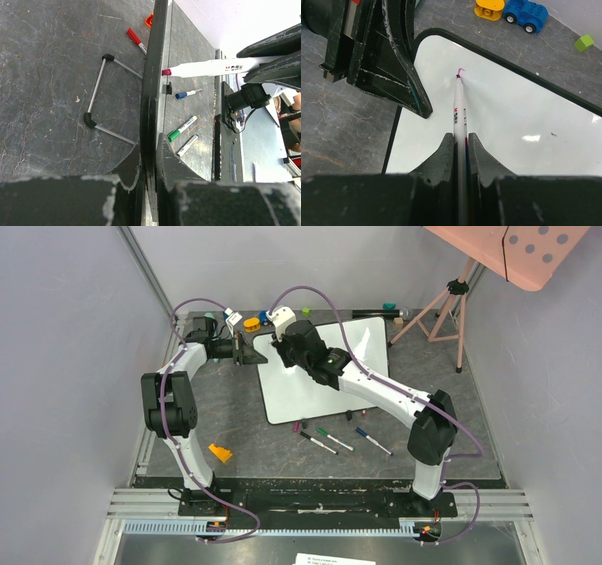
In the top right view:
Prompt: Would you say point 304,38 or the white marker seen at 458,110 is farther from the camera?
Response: Point 304,38.

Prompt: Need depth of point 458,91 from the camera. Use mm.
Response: 178 mm.

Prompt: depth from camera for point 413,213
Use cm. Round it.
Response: 3 cm.

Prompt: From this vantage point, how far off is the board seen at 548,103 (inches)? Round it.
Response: 7 in.

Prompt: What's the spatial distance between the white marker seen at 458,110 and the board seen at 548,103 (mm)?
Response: 80 mm.

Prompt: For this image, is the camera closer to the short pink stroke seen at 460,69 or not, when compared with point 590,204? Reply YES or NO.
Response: NO.

